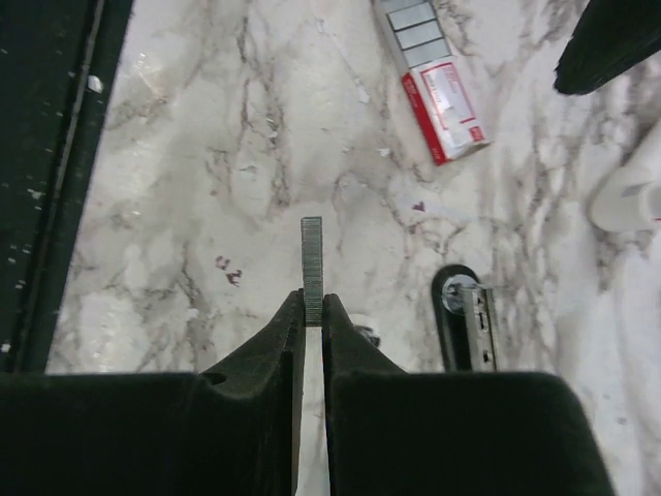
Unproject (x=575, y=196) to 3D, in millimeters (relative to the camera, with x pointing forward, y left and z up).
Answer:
(320, -193, 43)

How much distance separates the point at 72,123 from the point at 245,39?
4.65 inches

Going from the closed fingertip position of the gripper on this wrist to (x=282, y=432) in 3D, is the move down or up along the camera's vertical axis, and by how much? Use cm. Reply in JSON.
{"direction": "down", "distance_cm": 2.0}

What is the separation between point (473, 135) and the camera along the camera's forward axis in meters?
0.276

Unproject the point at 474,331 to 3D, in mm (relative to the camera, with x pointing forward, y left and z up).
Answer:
(265, -93, -53)

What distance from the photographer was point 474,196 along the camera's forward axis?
0.298m

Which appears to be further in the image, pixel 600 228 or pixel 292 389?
pixel 600 228

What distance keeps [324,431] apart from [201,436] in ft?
0.791

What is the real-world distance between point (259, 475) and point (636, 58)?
4.84 inches

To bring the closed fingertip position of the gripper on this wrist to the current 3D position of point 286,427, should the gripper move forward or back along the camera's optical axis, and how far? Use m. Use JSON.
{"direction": "back", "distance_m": 0.056}

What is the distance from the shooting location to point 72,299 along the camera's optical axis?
0.771 ft

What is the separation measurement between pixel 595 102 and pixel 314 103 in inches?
9.23

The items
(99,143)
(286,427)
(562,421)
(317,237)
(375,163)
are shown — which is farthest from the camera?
(375,163)

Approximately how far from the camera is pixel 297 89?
269 mm

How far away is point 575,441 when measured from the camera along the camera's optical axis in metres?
0.030

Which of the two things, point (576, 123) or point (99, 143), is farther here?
point (576, 123)

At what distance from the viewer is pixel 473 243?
0.297 meters

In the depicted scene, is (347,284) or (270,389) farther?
(347,284)

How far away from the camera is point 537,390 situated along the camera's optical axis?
33 millimetres

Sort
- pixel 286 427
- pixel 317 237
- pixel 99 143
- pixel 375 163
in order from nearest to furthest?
1. pixel 286 427
2. pixel 317 237
3. pixel 99 143
4. pixel 375 163

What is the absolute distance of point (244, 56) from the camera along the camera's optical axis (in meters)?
0.262

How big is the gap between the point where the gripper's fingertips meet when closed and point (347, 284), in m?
0.126

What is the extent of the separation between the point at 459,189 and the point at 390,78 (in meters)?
0.093

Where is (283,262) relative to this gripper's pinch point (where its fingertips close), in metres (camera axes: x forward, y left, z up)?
(0.115, 0.027, 0.012)

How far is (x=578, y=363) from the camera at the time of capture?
0.317 meters

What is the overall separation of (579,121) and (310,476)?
337 mm

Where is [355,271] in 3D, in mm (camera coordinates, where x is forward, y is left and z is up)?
(276, -15, -14)
